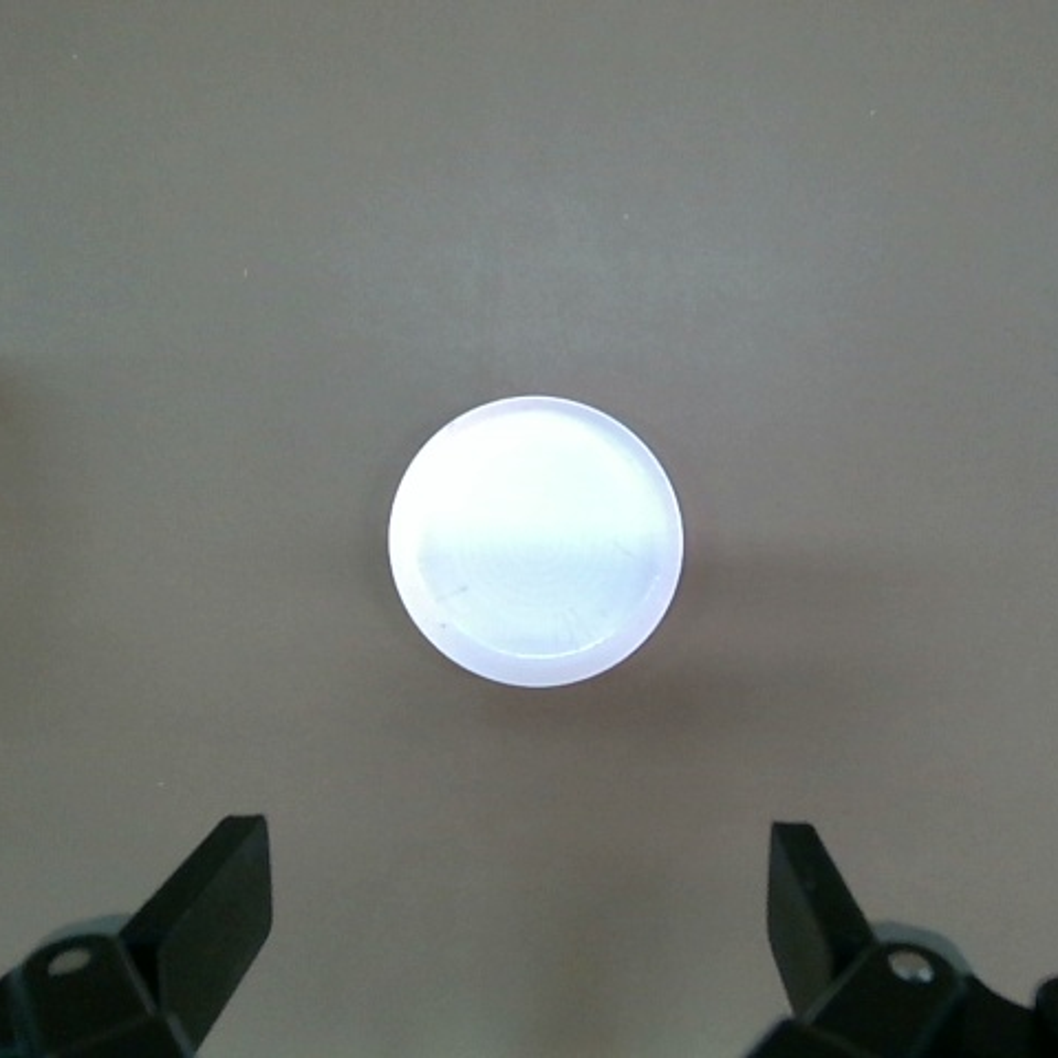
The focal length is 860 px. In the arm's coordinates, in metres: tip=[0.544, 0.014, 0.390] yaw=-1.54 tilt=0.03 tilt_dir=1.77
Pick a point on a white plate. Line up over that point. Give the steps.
White plate: pixel (536, 545)
Spot straight below the gripper: (579, 553)
Offset right in the image: about -0.027 m
Offset up in the image: about 0.006 m
Image right, in the arm's axes = (cos(yaw), sin(yaw)) = (cos(-1.54), sin(-1.54)) = (0.031, -1.000)
Image up, in the arm's axes = (-sin(yaw), cos(yaw)) = (1.000, 0.031)
Move = offset right * image right + offset up * image up = -0.027 * (0.031, -1.000) + 0.006 * (1.000, 0.031) = (0.005, 0.027) m
New position = tip + move = (0.544, 0.014) + (0.005, 0.027) = (0.549, 0.041) m
Distance to move = sqrt(0.005^2 + 0.027^2) = 0.027 m
Lined up before moving (within 0.02 m)? 0.027 >= 0.02, so no
